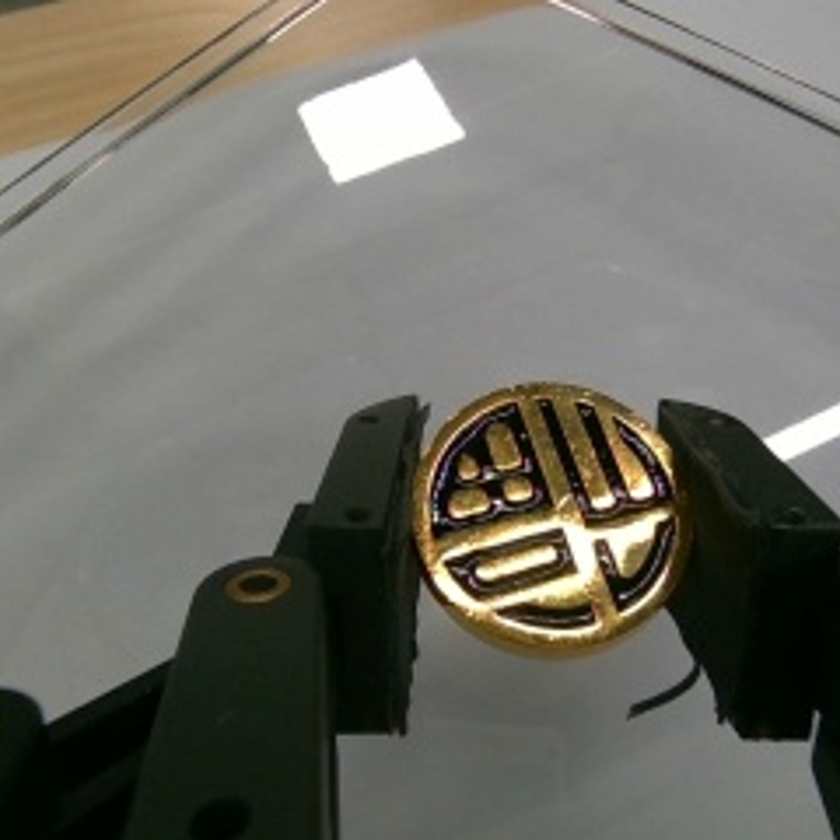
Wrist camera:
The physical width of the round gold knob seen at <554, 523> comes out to 3cm.
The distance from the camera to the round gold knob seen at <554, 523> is 9cm.
